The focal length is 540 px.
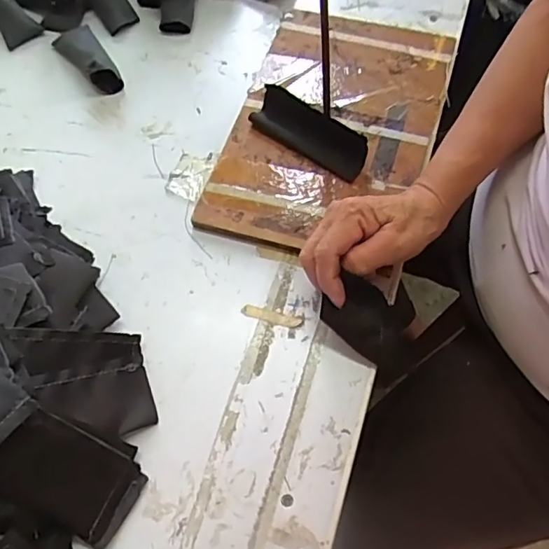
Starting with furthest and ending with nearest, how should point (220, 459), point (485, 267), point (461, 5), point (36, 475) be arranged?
1. point (461, 5)
2. point (485, 267)
3. point (220, 459)
4. point (36, 475)

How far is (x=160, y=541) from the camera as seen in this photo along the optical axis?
368 mm

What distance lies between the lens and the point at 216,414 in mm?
405

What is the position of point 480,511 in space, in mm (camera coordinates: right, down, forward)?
(159, 183, 415)

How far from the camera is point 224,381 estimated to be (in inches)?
16.37

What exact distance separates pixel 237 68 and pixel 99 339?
0.314 m

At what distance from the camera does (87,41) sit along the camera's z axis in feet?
1.814

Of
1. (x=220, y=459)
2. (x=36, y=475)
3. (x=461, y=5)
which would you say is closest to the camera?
(x=36, y=475)

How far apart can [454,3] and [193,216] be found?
0.367m

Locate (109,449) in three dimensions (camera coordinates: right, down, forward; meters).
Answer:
(-0.116, 0.123, 0.377)

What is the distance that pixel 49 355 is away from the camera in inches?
14.98

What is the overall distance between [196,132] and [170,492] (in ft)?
1.076

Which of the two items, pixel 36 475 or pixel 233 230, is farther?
pixel 233 230

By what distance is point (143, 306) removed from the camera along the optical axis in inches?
17.57

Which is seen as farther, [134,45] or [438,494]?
[134,45]

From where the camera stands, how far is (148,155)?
0.518 meters

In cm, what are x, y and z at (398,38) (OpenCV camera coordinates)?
(12.4, -23.7, 53.9)

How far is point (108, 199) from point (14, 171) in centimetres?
9.7

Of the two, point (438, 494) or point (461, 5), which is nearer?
point (438, 494)

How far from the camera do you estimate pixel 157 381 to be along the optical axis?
41.7cm

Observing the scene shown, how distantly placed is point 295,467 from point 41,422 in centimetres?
17.4

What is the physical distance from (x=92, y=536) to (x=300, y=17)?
20.09 inches

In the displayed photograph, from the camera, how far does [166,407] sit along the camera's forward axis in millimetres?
408
